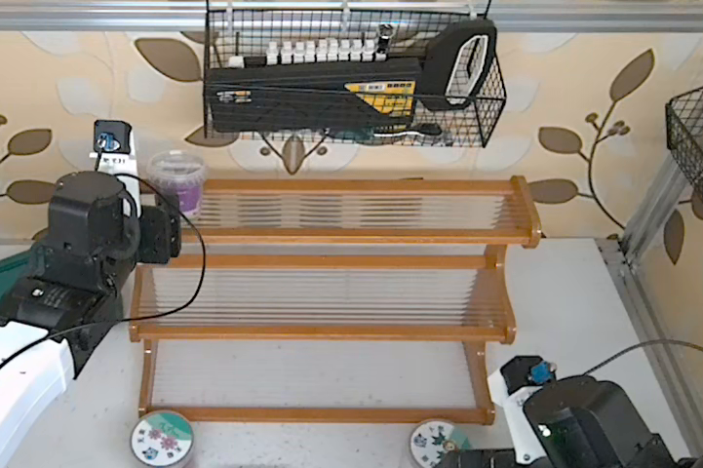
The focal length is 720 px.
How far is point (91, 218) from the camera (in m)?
0.590
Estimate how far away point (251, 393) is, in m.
1.039
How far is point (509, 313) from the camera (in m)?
0.917
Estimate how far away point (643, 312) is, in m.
1.179
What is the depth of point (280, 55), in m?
0.845
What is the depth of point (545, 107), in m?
1.055
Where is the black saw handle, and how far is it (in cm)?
(449, 39), 84.1 cm
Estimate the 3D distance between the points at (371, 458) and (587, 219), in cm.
58.7
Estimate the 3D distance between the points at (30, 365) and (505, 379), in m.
0.409
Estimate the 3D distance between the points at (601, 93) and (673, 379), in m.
0.439
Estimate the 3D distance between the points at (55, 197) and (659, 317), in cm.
104.1
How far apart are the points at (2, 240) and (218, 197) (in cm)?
39.1
